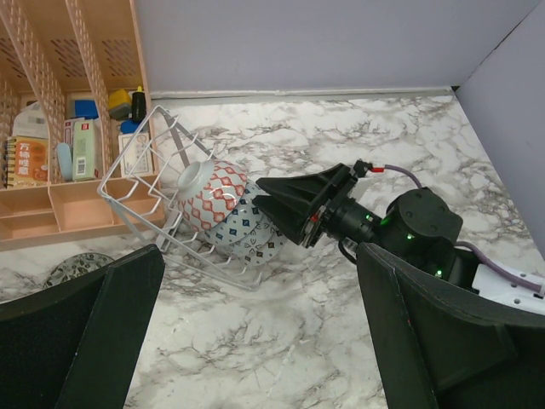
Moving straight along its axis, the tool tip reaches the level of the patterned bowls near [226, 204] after 0.21 meters.
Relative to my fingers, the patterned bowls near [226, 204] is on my left.
